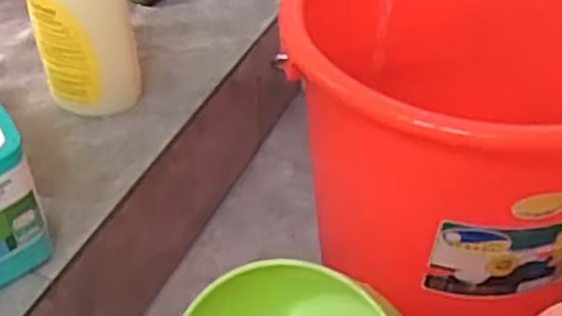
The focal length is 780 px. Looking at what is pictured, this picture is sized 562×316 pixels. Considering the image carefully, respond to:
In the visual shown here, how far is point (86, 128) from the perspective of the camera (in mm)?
805

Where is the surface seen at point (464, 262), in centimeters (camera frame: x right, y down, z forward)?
(15.3, 8.8, 66.8)

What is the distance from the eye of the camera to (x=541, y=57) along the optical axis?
807 mm

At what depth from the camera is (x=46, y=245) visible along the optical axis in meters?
0.677

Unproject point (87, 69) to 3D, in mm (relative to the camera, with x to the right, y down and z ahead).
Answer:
(-194, -89, 772)

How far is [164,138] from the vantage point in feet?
2.647

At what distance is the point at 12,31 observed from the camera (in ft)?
3.043

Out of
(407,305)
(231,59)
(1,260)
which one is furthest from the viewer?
(231,59)

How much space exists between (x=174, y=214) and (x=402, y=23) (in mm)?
314

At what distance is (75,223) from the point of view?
71.0cm

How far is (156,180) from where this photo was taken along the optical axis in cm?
78.4

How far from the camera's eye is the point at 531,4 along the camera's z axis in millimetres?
783

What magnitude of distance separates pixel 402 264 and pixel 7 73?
492mm

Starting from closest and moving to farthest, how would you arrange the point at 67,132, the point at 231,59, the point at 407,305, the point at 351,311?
the point at 351,311 < the point at 407,305 < the point at 67,132 < the point at 231,59

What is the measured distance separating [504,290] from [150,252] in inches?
13.97

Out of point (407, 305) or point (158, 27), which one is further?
point (158, 27)

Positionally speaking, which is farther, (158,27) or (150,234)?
(158,27)

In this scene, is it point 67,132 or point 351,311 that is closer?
point 351,311

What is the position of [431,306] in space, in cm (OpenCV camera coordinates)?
(13.5, 13.4, 71.5)

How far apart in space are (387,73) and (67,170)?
33.9cm

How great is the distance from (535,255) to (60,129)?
47.7 cm

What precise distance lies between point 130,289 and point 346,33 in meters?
0.339

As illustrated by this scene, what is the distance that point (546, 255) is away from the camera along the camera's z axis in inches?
26.29
